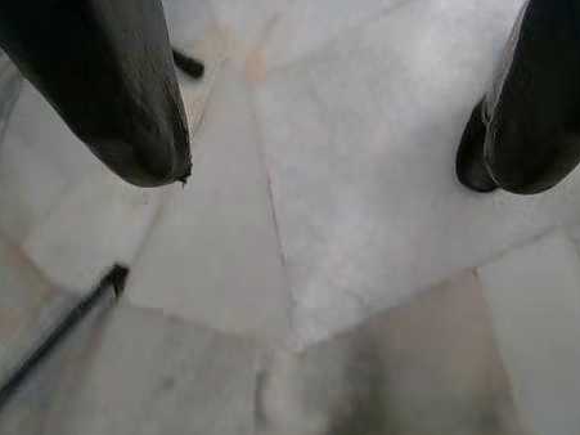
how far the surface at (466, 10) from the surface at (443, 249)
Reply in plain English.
The distance from the surface at (466, 10) to the surface at (443, 249) is 28.6 cm.

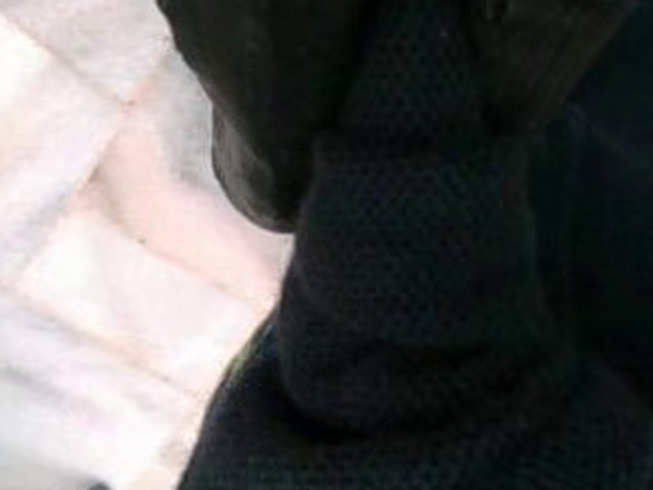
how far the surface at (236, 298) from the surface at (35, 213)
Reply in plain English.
The distance from the surface at (236, 298) to the surface at (35, 213) is 23.0 cm.

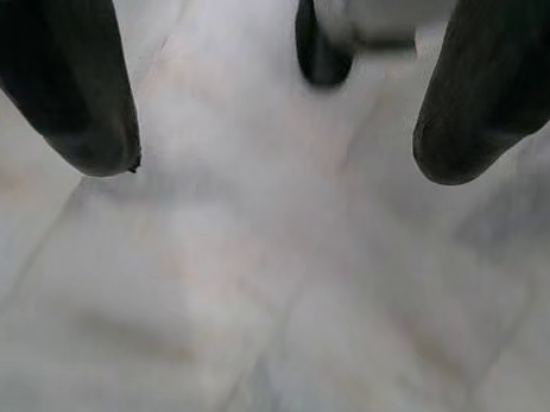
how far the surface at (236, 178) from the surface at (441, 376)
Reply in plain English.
The distance from the surface at (236, 178) to the surface at (441, 376) is 38.2 cm.

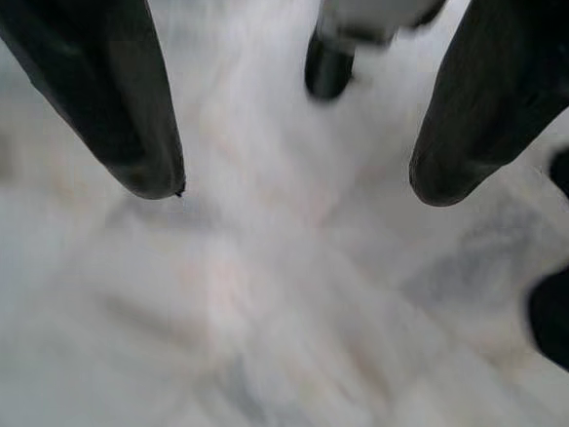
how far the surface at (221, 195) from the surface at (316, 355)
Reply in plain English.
The distance from the surface at (221, 195) to the surface at (316, 355) is 31.2 cm.

